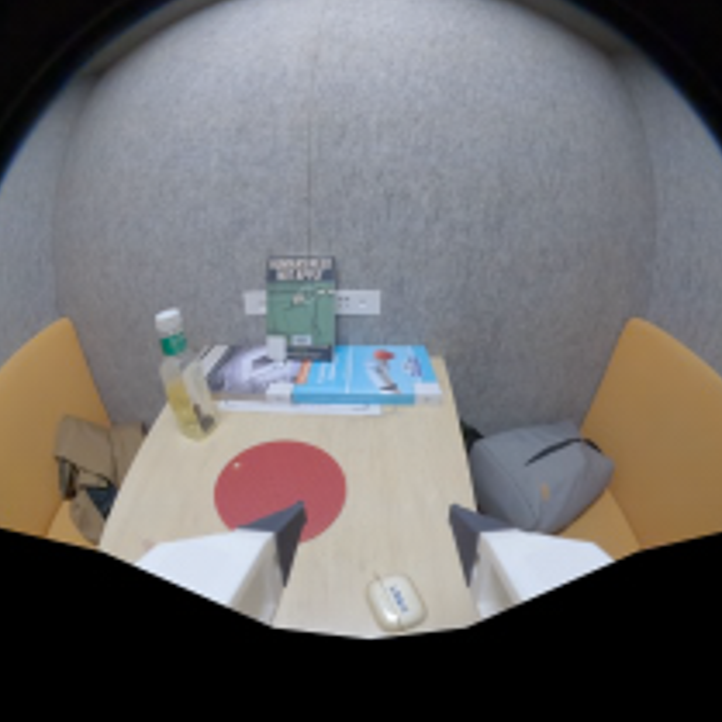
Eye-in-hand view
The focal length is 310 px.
the grey cushion located at 537,475 distance to camera	50 cm
the table located at 416,481 distance to camera	37 cm
the blue book located at 367,374 distance to camera	55 cm
